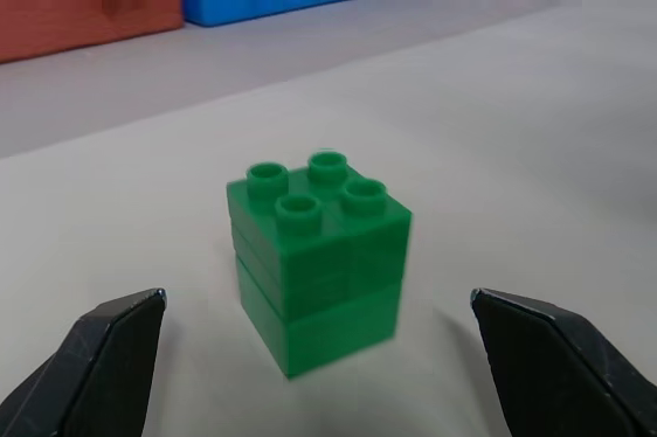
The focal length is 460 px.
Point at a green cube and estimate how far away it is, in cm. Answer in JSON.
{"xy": [318, 264], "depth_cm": 9.2}
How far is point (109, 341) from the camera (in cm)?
7.3
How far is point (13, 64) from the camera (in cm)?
33.6
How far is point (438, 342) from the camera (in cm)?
11.3
